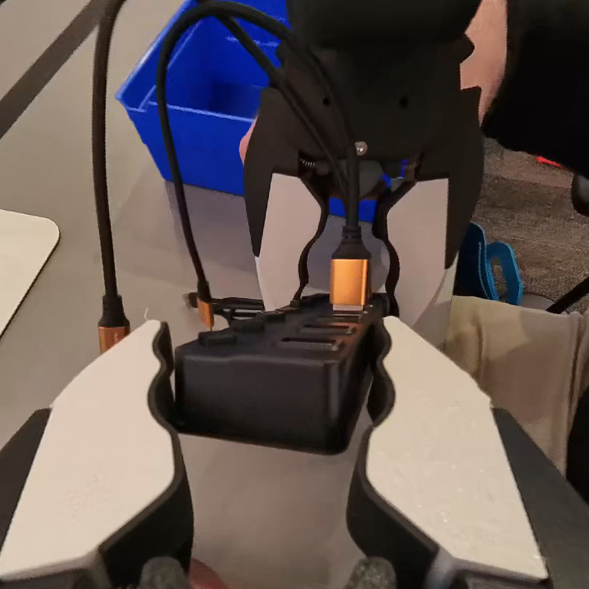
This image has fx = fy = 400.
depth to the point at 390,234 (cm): 19
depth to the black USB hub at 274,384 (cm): 9
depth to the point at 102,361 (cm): 10
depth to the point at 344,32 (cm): 10
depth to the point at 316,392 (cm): 9
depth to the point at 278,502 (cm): 29
